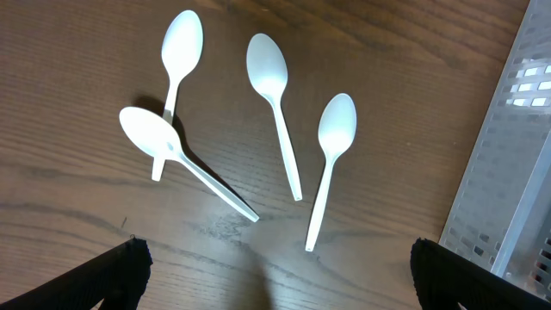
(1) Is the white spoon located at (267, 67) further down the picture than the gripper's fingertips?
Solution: no
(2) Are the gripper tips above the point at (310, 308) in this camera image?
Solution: yes
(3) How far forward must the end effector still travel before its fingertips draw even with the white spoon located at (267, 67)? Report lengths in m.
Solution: 0.205 metres
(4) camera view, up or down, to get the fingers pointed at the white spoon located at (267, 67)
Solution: up
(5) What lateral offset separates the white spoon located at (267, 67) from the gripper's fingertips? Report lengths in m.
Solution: left by 0.009 metres
